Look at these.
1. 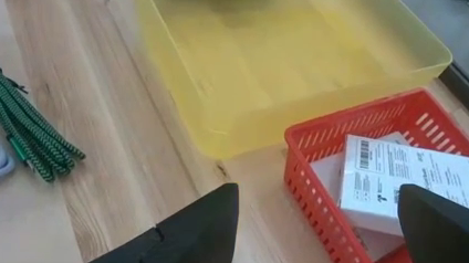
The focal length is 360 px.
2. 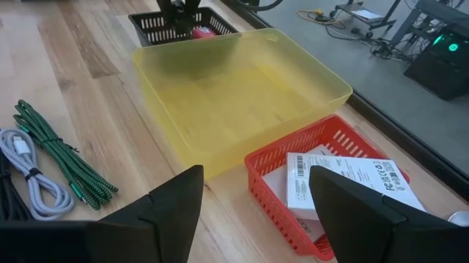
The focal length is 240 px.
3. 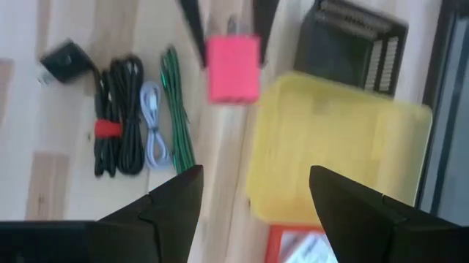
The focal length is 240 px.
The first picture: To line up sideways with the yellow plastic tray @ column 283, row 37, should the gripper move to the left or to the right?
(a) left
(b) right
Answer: (a)
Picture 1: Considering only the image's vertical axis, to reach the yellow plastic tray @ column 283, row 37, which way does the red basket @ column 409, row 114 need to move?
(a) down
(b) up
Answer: (b)
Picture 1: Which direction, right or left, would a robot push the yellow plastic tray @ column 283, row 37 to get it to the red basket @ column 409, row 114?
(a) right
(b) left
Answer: (a)
